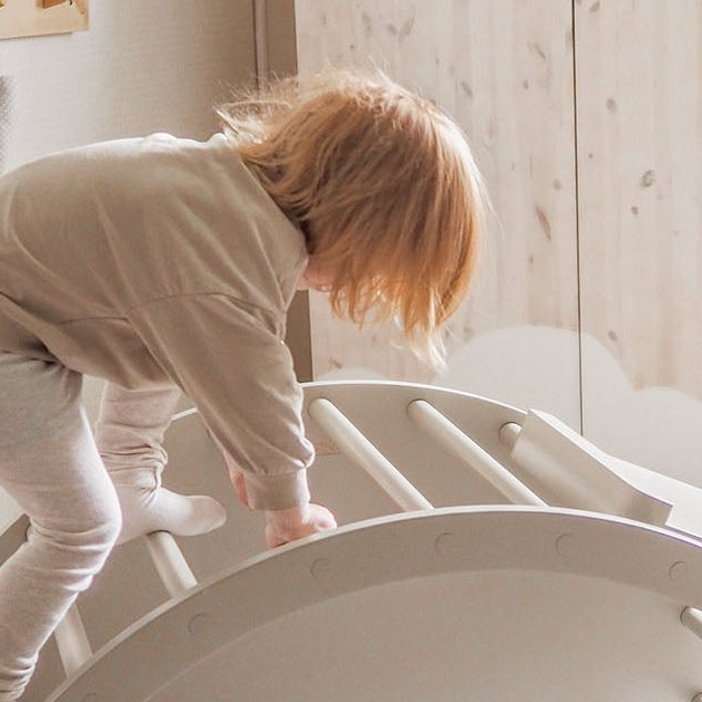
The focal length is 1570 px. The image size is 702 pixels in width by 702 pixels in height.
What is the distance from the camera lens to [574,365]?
2758 mm

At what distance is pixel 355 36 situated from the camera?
2767mm

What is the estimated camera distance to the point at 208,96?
3.11m

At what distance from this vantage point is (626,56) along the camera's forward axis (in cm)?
260

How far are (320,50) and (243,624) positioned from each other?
61.4 inches

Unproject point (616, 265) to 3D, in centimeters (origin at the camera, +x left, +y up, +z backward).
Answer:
(-45, 15, -268)

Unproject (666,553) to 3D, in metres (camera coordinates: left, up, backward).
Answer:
(-0.30, -0.19, -1.51)

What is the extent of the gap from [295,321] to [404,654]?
146 cm

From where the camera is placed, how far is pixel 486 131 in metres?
2.72

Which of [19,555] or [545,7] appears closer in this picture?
[19,555]

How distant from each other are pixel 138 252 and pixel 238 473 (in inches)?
11.5

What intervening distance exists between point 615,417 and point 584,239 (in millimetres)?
318

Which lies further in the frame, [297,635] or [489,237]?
[489,237]

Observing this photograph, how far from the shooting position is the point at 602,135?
2.64 meters

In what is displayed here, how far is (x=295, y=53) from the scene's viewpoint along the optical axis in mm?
3250

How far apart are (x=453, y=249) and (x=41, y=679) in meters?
0.78

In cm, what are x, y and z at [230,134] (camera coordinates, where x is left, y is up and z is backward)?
(12, 22, -162)

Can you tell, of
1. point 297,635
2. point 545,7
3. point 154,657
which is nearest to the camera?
point 154,657

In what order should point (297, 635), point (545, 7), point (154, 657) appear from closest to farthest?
point (154, 657) → point (297, 635) → point (545, 7)

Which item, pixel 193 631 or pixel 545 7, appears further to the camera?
pixel 545 7

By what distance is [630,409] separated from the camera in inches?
108

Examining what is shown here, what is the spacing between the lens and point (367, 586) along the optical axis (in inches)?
58.3

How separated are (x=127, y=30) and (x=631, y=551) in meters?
1.69
